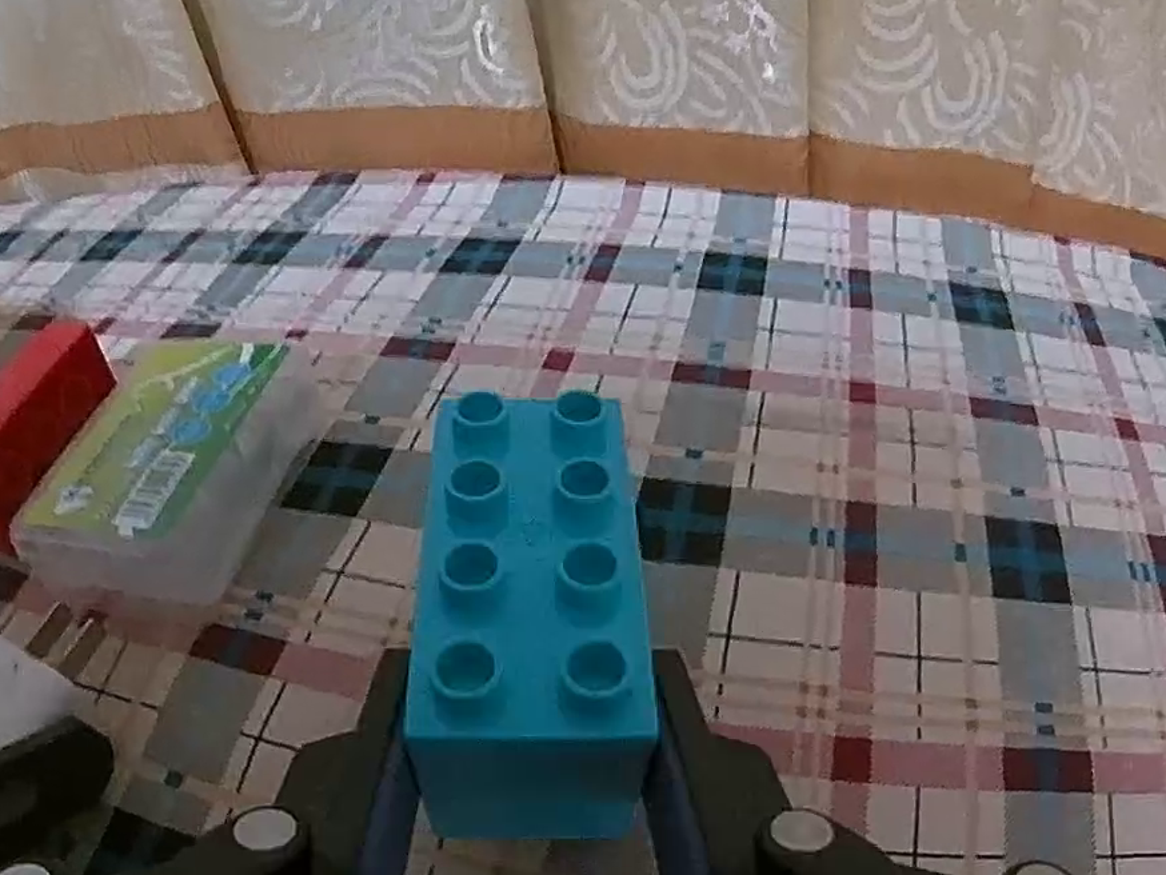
how long the teal toy brick at pixel (532, 684) is? Use a full sentence.
At full length, the teal toy brick at pixel (532, 684) measures close to 6.9 centimeters.

Please check if the teal toy brick at pixel (532, 684)'s width goes beyond 5 centimeters.
No.

How far are the teal toy brick at pixel (532, 684) and the plaid cloth at pixel (1103, 564) from each other? Use a full sentence.
Measured point to point, the teal toy brick at pixel (532, 684) and the plaid cloth at pixel (1103, 564) are 15.0 centimeters apart.

Of the plaid cloth at pixel (1103, 564) and the teal toy brick at pixel (532, 684), which has the smaller depth? Use a full sentence.
Comparing how far the plaid cloth at pixel (1103, 564) and the teal toy brick at pixel (532, 684) are from the camera, the nearer is the teal toy brick.

